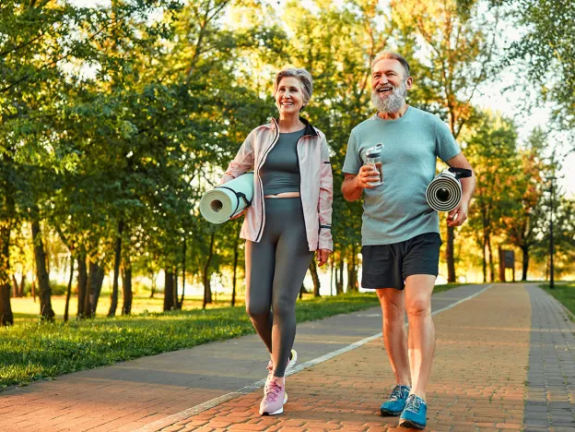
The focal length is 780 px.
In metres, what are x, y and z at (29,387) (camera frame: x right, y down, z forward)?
(-2.02, 1.34, 6.09)

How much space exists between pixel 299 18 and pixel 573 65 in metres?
16.6

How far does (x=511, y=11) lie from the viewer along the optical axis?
20477mm

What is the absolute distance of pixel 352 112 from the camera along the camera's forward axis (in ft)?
89.9

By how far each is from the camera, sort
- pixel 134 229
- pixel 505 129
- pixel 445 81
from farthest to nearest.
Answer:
1. pixel 505 129
2. pixel 445 81
3. pixel 134 229

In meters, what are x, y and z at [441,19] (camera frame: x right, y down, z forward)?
(7.49, -9.51, 37.74)

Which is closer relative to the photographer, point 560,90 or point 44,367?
point 44,367

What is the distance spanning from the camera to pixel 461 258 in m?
72.4

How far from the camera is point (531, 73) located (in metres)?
20.6

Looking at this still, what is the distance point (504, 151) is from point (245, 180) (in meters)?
51.3

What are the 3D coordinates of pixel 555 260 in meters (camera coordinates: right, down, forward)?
(25.63, 4.28, 74.41)

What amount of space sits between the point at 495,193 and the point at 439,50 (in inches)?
853

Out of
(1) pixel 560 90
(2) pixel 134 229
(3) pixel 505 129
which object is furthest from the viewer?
(3) pixel 505 129

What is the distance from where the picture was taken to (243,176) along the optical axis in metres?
5.38

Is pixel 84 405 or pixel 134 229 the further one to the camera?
pixel 134 229

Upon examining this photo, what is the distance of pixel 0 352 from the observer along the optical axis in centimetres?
783

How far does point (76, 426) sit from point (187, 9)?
24225 mm

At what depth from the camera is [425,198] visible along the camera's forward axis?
4.94 meters

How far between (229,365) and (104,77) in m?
9.16

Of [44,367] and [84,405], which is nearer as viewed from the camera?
[84,405]

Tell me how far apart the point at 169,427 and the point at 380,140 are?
2.24 meters

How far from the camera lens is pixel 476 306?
20.0m

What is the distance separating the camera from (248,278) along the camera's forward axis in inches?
209
